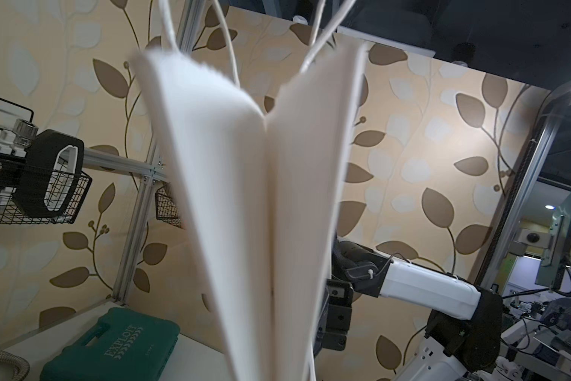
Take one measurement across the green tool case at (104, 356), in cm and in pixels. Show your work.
Actual size: about 19.2 cm
Edge pixels: (66, 346), (160, 373)
Apparent size = sqrt((160 - 66)^2 + (373 - 346)^2) = 98 px
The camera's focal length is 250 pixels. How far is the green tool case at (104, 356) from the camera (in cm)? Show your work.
Distance from the camera = focal length * actual size / apparent size = 250 * 19.2 / 98 = 49.0 cm
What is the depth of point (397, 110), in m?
0.71
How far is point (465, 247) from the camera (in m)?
0.70
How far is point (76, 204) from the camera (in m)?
0.44
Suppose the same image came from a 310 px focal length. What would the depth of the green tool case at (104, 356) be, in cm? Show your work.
Distance from the camera = focal length * actual size / apparent size = 310 * 19.2 / 98 = 60.7 cm
